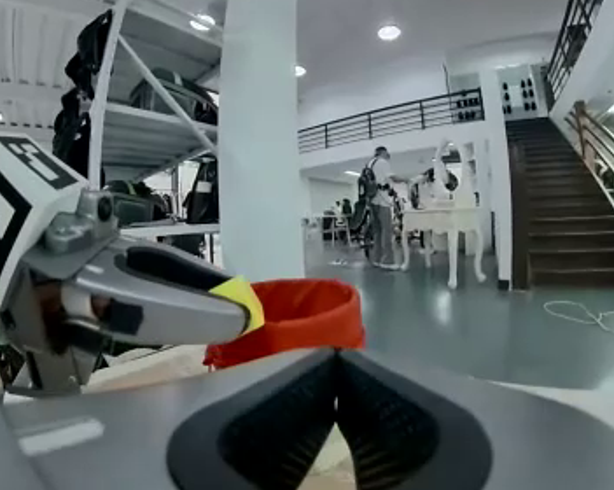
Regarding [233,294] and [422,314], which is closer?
[233,294]

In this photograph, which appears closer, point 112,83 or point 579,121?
point 112,83

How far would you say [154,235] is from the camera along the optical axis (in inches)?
35.40

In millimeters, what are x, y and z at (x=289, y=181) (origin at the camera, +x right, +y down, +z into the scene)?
(-72, -251, 1025)

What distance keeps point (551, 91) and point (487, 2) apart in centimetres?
248.7

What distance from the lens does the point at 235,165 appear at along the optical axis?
945mm

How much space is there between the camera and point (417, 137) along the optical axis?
18.676ft

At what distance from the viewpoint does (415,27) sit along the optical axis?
4724 mm

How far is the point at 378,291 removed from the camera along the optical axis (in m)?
2.612

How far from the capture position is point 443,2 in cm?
390.6

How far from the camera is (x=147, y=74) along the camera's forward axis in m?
0.766

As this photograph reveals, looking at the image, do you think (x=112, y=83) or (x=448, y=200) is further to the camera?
(x=448, y=200)

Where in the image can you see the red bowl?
[293, 315]

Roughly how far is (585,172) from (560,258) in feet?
6.265

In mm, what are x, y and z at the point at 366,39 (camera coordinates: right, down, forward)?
(1385, -5163, 5387)

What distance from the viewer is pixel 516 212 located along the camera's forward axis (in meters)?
1.846

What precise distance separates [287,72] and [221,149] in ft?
1.396

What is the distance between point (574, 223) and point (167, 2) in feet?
12.453
